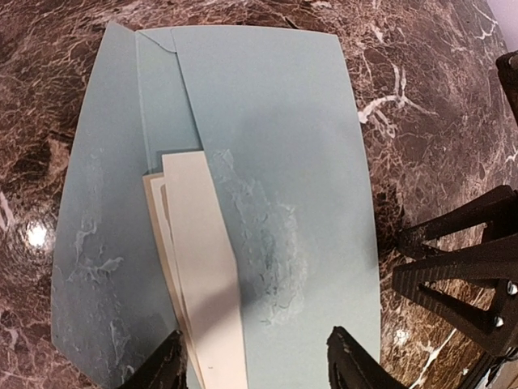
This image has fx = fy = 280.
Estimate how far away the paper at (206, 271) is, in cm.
11.9
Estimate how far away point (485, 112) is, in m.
0.214
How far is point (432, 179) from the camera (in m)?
0.171
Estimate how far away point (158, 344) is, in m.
0.105
